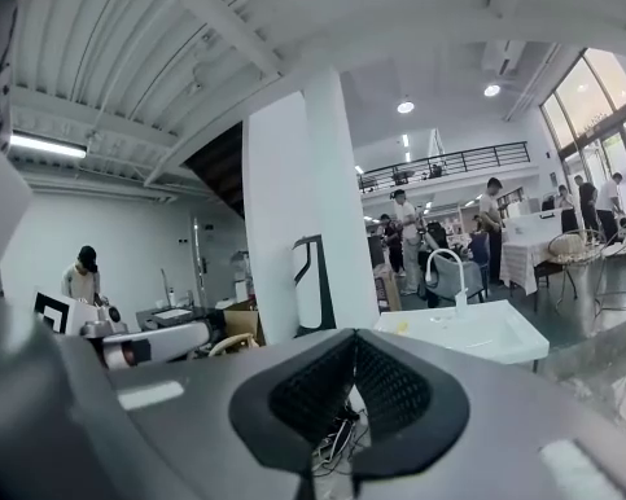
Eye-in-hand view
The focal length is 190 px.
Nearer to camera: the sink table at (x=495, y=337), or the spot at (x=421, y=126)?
sink table at (x=495, y=337)
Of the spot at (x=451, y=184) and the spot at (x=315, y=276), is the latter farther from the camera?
no
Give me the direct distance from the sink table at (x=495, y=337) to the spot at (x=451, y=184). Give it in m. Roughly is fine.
6.6
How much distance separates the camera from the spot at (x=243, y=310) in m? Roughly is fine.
2.0
